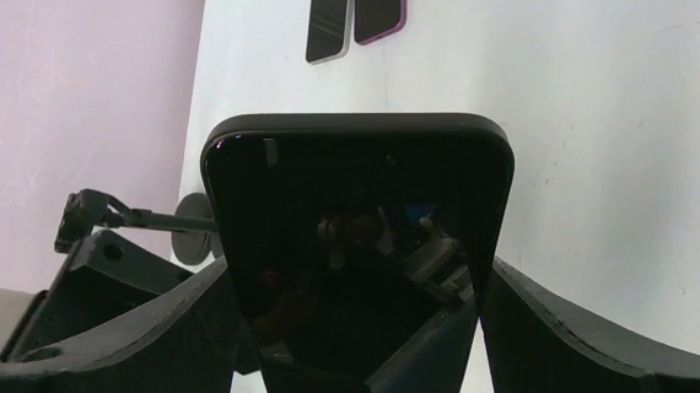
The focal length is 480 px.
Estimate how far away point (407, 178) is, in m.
0.108
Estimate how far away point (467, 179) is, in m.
0.108
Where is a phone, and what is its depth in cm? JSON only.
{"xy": [359, 220], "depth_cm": 11.6}
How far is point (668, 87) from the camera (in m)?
0.330
